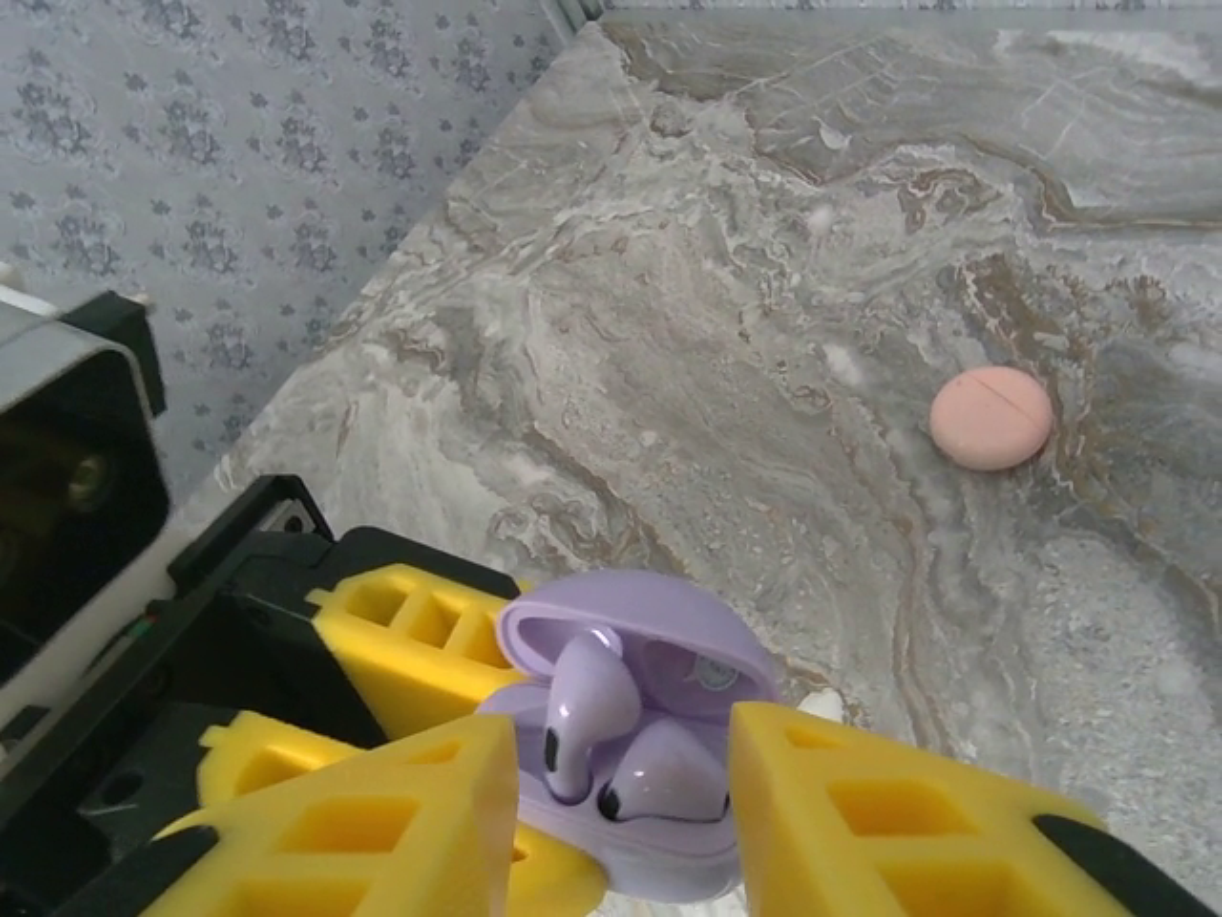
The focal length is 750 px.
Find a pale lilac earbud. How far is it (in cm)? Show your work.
Location: (669, 778)
Edge pixels: (663, 719), (663, 816)
Size in the image = 816 - 719 = 97 px
Physical size: about 1.4 cm
Depth = focal length * physical size / size in the image = 750 * 1.4 / 97 = 10.8 cm
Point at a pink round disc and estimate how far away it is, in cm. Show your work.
Location: (990, 415)
Edge pixels: (991, 367), (991, 470)
Size in the image = 470 - 367 = 103 px
Physical size: about 4.8 cm
Depth = focal length * physical size / size in the image = 750 * 4.8 / 103 = 35.0 cm
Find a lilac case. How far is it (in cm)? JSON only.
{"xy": [697, 660], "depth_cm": 11.4}
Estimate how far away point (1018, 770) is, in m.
0.276
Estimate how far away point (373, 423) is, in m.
0.557
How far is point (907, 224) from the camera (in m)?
0.421
